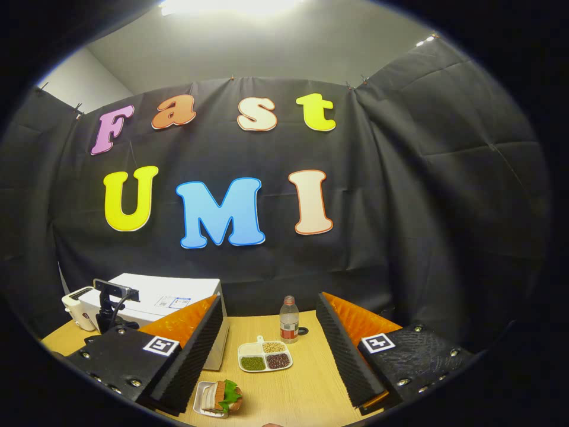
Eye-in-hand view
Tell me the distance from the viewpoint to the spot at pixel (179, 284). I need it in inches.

approx. 19.2 inches

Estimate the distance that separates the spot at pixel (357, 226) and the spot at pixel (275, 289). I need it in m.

approx. 0.458 metres

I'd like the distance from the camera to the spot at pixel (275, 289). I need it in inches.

approx. 28.5 inches

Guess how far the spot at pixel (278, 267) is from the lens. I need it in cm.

approx. 73.8 centimetres

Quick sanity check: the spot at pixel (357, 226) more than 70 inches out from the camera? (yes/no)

no

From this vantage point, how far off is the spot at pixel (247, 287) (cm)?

approx. 70.3 centimetres

